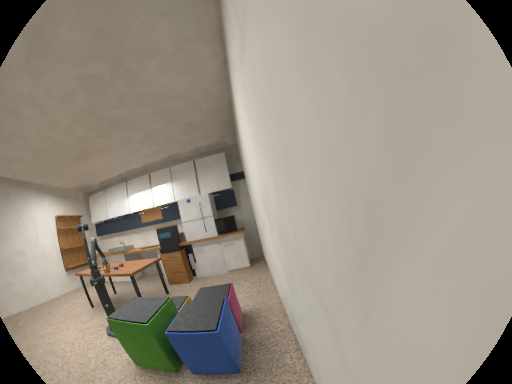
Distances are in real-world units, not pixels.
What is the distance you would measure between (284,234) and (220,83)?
2.326 m

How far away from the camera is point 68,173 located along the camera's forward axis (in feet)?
8.240

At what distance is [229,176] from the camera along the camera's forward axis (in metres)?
4.412

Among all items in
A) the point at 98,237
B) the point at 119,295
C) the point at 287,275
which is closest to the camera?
the point at 287,275

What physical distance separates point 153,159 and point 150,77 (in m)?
2.906

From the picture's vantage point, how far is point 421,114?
3.03 inches

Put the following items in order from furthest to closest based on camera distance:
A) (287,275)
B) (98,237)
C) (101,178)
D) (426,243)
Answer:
1. (98,237)
2. (101,178)
3. (287,275)
4. (426,243)

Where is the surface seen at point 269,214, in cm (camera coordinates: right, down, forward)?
(9.5, 15.8, 119.6)

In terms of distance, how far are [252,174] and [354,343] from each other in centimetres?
175.0

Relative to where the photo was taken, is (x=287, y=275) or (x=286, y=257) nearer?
(x=286, y=257)

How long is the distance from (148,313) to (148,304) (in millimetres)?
210

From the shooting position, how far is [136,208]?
13.233 feet

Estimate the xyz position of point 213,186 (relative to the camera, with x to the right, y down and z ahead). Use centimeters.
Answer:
(-106.6, -13.8, 421.1)

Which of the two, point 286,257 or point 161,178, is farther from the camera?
point 161,178

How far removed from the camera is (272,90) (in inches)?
16.69

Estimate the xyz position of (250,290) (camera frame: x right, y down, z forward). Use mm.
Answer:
(-91, 1628, 2514)

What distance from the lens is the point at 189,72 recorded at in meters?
1.720

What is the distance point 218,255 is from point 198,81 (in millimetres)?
3423

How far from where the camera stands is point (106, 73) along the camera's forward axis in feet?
3.592

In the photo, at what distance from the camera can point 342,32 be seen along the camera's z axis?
113 mm

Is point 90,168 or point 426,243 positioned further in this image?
point 90,168

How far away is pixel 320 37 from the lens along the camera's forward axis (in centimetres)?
15.1

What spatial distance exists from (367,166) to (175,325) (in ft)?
5.000
